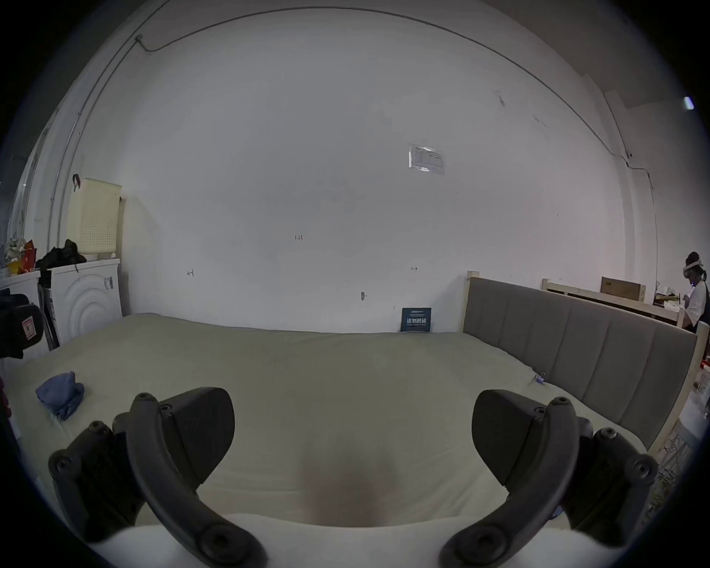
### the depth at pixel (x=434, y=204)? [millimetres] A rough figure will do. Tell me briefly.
Somewhere near 1083 millimeters.

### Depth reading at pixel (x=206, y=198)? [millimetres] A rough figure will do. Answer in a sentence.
The camera is 920 millimeters from pixel (x=206, y=198).

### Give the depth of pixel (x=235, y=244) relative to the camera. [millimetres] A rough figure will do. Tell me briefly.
Close to 982 millimeters.

